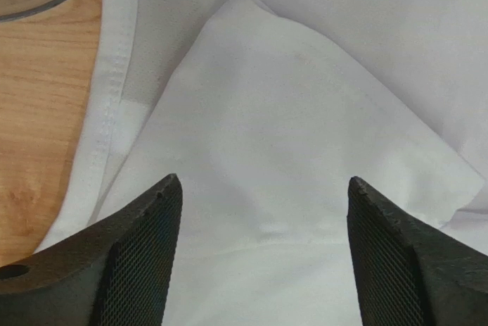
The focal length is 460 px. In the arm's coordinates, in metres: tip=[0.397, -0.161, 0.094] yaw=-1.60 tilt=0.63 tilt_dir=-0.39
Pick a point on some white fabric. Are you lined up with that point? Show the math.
White fabric: pixel (276, 122)
Spot straight below the gripper: (223, 120)
Error right in the picture ≈ 0.027 m
Error up in the picture ≈ -0.003 m
Picture right, in the arm's axes = (cos(yaw), sin(yaw)) = (cos(-1.60), sin(-1.60)) = (-0.029, -1.000)
Picture up, in the arm's axes = (-sin(yaw), cos(yaw)) = (1.000, -0.029)
Move = error right · picture right + error up · picture up = 0.027 · (-0.029, -1.000) + (-0.003) · (1.000, -0.029) = (-0.004, -0.027) m
Goal = tip + move = (0.397, -0.161) + (-0.004, -0.027) = (0.393, -0.188) m
Distance to move = √((-0.004)² + (-0.027)²) = 0.027 m
Lined up (within 0.02 m)? 0.027 ≥ 0.02, so no
